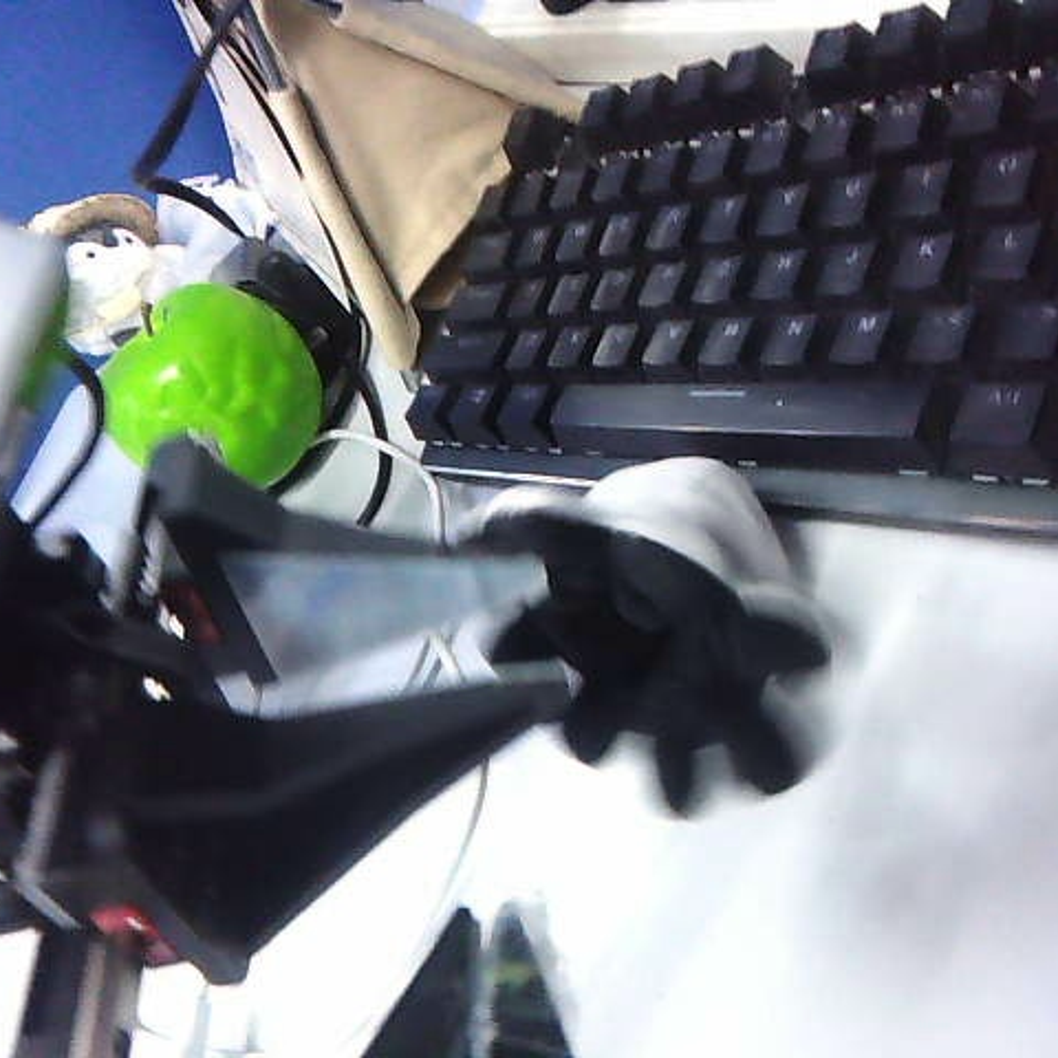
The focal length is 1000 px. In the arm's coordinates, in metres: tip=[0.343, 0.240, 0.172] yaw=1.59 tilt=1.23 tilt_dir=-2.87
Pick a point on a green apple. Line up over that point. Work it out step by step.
Green apple: at (219, 369)
Going straight down, the gripper lands: below the picture
Offset right in the picture ≈ -0.200 m
Offset up in the picture ≈ 0.227 m
Picture right, in the arm's axes = (cos(yaw), sin(yaw)) = (cos(1.59), sin(1.59)) = (-0.019, 1.000)
Picture up, in the arm's axes = (-sin(yaw), cos(yaw)) = (-1.000, -0.019)
Move = offset right * picture right + offset up * picture up = -0.200 * (-0.019, 1.000) + 0.227 * (-1.000, -0.019) = (-0.223, -0.204) m
Target = tip + move = (0.343, 0.240) + (-0.223, -0.204) = (0.120, 0.036) m
Length of the move = sqrt((-0.223)^2 + (-0.204)^2) = 0.302 m
Lined up before the move (within 0.02 m)? 0.302 >= 0.02, so no
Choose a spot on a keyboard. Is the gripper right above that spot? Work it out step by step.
Keyboard: at (940, 276)
Going straight down, the gripper lands: below the picture
Offset right in the picture ≈ 0.040 m
Offset up in the picture ≈ 0.152 m
Picture right, in the arm's axes = (cos(yaw), sin(yaw)) = (cos(1.59), sin(1.59)) = (-0.019, 1.000)
Picture up, in the arm's axes = (-sin(yaw), cos(yaw)) = (-1.000, -0.019)
Move = offset right * picture right + offset up * picture up = 0.040 * (-0.019, 1.000) + 0.152 * (-1.000, -0.019) = (-0.153, 0.037) m
Target = tip + move = (0.343, 0.240) + (-0.153, 0.037) = (0.190, 0.277) m
Length of the move = sqrt((-0.153)^2 + 0.037^2) = 0.157 m
Lined up (within 0.02 m)? 0.157 >= 0.02, so no
